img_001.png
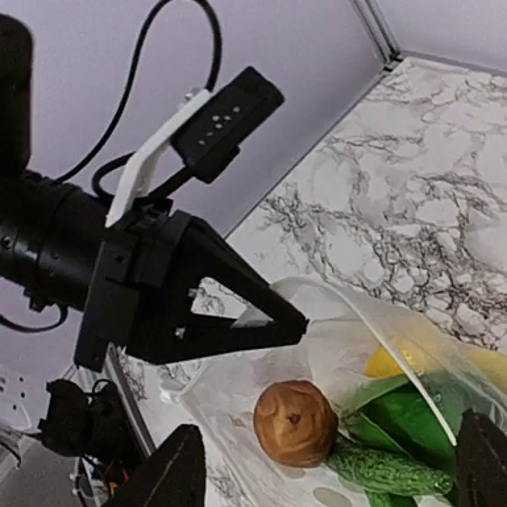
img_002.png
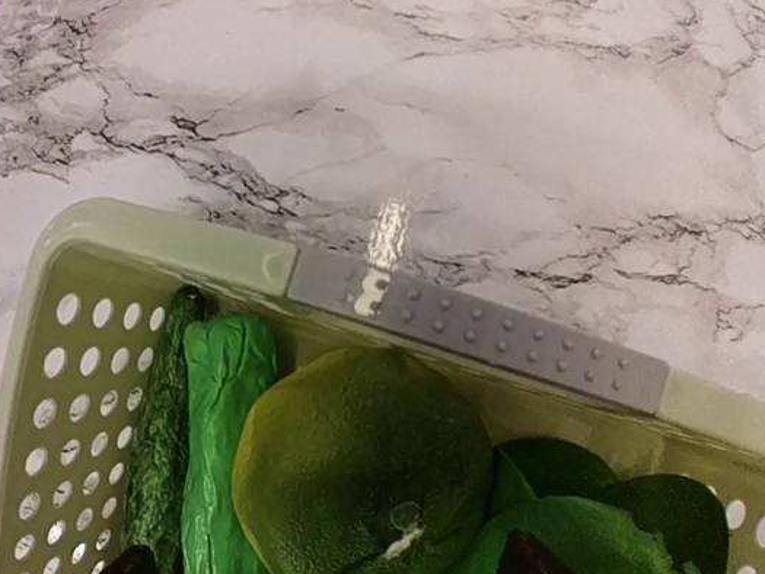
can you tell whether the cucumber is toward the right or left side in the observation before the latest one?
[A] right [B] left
A
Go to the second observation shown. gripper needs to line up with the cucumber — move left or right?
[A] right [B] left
B
